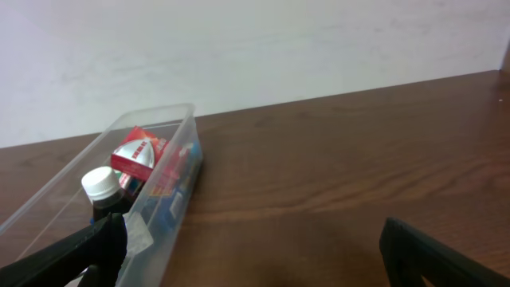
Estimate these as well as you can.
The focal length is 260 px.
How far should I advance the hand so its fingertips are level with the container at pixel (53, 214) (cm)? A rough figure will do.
The container at pixel (53, 214): 15 cm.
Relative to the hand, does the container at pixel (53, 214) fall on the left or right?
Hmm, left.
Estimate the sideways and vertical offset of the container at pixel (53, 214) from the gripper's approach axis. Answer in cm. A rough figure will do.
It's 22 cm to the left and 12 cm down in the gripper's frame.
